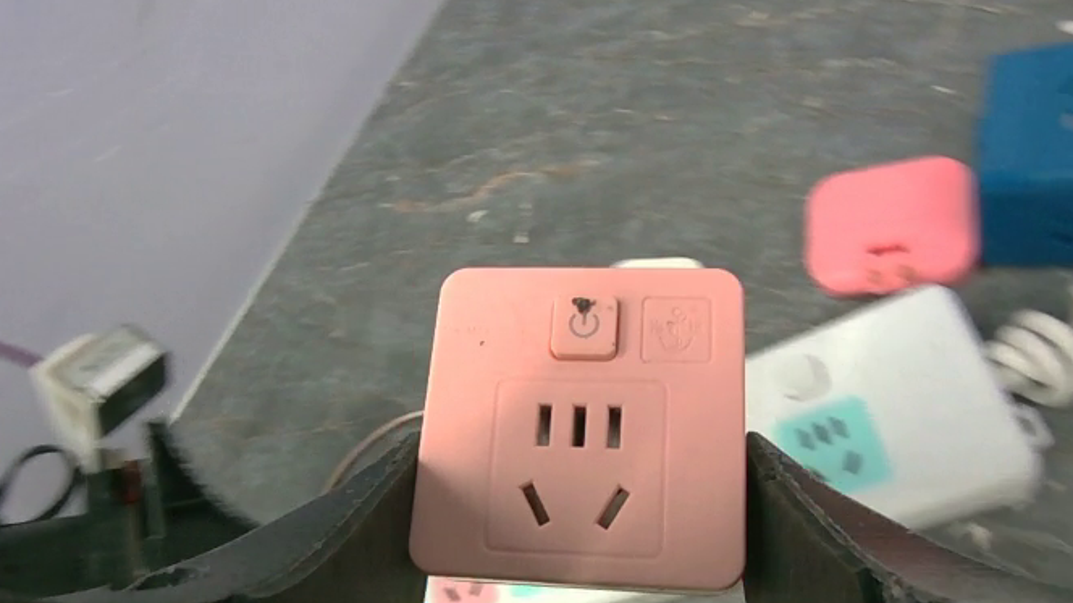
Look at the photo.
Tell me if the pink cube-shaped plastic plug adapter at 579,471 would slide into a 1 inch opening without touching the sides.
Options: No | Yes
No
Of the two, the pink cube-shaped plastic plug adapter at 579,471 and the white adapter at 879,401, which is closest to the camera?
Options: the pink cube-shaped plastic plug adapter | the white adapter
the pink cube-shaped plastic plug adapter
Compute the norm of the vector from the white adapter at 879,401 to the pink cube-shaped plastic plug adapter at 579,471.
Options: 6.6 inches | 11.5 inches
6.6 inches
